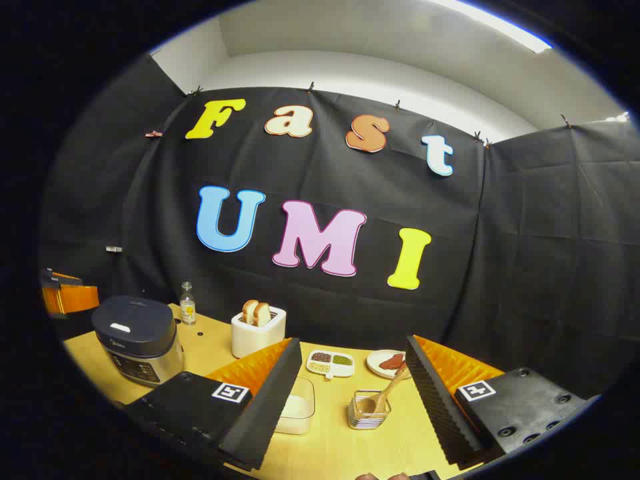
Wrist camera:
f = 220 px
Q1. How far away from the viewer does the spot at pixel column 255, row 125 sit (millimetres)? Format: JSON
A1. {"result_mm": 906}

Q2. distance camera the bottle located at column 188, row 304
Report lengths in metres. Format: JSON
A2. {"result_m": 0.684}

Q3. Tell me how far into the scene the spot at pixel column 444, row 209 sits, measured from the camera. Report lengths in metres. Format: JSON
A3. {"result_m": 0.947}

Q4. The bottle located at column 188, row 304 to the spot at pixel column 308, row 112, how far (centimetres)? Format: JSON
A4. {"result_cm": 115.7}

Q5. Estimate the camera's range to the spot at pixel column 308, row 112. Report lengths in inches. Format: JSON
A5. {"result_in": 37.5}

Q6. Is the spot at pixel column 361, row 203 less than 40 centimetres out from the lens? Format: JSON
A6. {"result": false}

